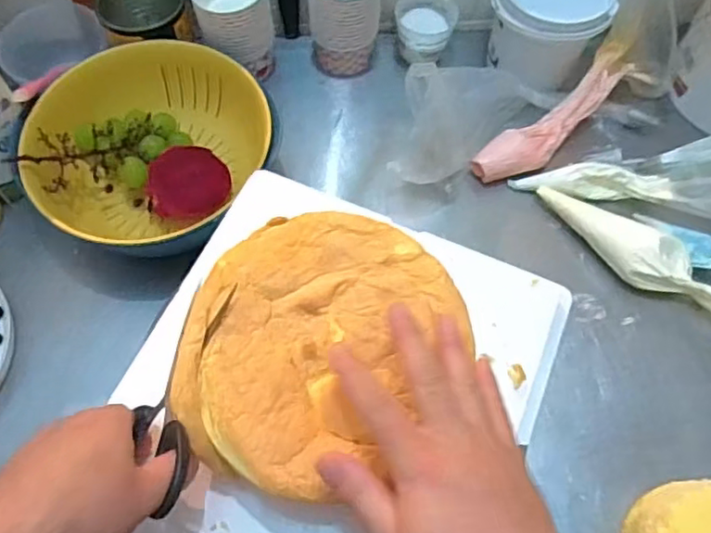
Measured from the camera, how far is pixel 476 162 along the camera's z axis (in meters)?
0.685

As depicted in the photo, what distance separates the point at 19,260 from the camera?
63.9 centimetres

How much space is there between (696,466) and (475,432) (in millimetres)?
389

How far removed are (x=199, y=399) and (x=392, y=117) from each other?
1.548 feet

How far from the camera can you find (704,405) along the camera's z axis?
62.6cm

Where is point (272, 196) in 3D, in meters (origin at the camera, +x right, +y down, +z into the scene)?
(-0.073, -0.063, 0.545)

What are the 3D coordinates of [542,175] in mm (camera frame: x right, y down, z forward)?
(210, -103, 704)

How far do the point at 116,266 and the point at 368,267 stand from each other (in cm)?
34.7

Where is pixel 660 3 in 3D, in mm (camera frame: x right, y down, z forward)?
(330, -286, 673)

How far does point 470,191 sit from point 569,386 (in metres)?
0.235

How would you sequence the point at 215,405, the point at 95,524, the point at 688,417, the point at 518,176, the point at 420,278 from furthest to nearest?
the point at 518,176, the point at 688,417, the point at 420,278, the point at 215,405, the point at 95,524

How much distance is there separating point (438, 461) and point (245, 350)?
5.60 inches

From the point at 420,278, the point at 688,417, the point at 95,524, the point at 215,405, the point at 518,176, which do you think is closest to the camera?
the point at 95,524

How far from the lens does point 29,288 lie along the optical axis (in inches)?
24.74

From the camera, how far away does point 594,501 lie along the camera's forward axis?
0.575 meters

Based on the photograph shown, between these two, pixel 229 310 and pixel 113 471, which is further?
pixel 229 310

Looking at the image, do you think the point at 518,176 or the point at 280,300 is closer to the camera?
the point at 280,300

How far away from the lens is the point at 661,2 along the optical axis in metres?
0.673

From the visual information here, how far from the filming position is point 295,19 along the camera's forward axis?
767mm

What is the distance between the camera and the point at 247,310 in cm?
40.6

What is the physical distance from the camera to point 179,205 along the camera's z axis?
0.635 metres

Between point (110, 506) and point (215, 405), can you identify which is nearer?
point (110, 506)

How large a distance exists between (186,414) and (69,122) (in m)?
0.417
